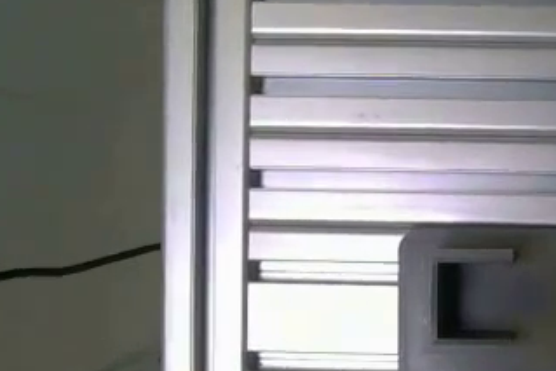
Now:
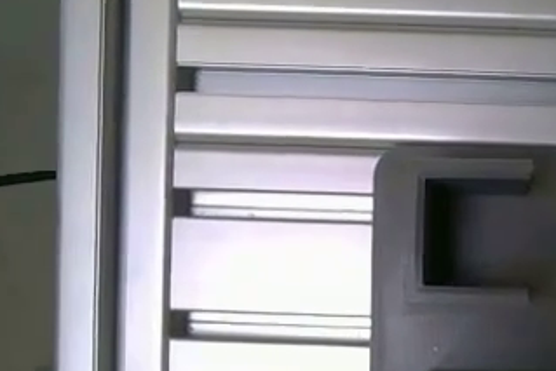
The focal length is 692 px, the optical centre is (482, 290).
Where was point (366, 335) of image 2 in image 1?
[395, 367]
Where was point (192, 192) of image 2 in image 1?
[261, 262]
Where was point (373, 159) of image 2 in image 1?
[398, 236]
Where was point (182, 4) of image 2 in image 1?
[252, 122]
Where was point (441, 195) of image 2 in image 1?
[450, 269]
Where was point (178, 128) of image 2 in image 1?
[251, 215]
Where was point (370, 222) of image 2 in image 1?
[397, 283]
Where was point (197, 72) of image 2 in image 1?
[264, 173]
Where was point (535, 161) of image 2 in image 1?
[519, 237]
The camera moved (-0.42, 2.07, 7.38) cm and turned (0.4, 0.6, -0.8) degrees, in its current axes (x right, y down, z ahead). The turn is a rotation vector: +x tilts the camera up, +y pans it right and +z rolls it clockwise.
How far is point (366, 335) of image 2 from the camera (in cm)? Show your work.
Match in image 1: (395, 367)
Lens distortion: small
Corrected for the turn = (395, 367) rotated by (-0.4, -0.6, 0.8) degrees = (386, 371)
Shift in y = 371 − 335 = 36 px
Pixels from centre = 371 − 290 = 81 px
Depth = (focal length × move down − pixels from centre × move ahead) ÷ shift = (692 × 2.07 − 81 × 7.38) ÷ 36 = (1432.44 − 597.78) ÷ 36 = 834.66 ÷ 36 = 23.2 cm
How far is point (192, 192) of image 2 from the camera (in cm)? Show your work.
Match in image 1: (261, 262)
Lens distortion: small
Corrected for the turn = (261, 262) rotated by (-0.4, -0.6, 0.8) degrees = (253, 264)
Shift in y = 264 − 192 = 72 px
Pixels from centre = 264 − 290 = -26 px
Depth = (focal length × move down − pixels from centre × move ahead) ÷ shift = (692 × 2.07 − (-26) × 7.38) ÷ 72 = (1432.44 − (-191.88)) ÷ 72 = 1624.32 ÷ 72 = 22.6 cm
